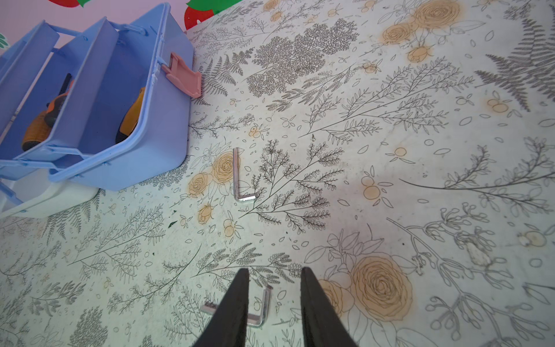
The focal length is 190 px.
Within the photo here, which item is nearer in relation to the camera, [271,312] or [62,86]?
[271,312]

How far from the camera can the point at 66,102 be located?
0.222 metres

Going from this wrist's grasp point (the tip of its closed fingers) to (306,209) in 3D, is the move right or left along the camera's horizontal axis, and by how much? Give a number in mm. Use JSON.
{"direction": "right", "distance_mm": 31}

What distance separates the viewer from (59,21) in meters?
0.424

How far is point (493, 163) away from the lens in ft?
0.468

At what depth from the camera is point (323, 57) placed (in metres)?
0.244

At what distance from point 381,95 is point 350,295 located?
0.569ft

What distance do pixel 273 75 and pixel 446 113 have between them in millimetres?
192

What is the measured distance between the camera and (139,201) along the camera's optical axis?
0.264 m

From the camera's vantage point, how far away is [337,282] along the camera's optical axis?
149 mm

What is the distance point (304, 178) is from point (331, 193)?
0.095ft

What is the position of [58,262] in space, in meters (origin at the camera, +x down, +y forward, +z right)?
(0.126, 0.277, -0.307)

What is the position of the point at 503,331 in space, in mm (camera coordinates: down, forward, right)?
(88, 112, 132)

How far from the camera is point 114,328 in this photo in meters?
0.203

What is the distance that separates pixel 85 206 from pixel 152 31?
0.296m

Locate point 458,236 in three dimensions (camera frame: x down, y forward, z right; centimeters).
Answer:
(4.4, 13.4, 12.8)

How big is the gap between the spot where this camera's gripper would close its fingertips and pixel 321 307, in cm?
3.2

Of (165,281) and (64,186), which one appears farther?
(64,186)

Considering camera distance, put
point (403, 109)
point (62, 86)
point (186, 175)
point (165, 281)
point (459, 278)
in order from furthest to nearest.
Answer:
point (62, 86)
point (186, 175)
point (165, 281)
point (403, 109)
point (459, 278)

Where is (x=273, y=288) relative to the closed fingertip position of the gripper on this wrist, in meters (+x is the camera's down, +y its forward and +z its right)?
(0.044, 0.070, 0.000)

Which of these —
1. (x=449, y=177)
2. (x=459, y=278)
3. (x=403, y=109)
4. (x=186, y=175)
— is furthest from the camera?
(x=186, y=175)

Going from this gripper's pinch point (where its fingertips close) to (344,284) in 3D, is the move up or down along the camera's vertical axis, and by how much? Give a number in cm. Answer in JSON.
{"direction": "down", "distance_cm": 3.2}

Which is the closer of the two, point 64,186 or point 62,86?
point 64,186

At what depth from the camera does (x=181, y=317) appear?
182 mm

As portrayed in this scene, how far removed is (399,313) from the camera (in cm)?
13.0

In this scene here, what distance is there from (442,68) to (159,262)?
34.2cm

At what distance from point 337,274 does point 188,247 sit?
0.502 ft
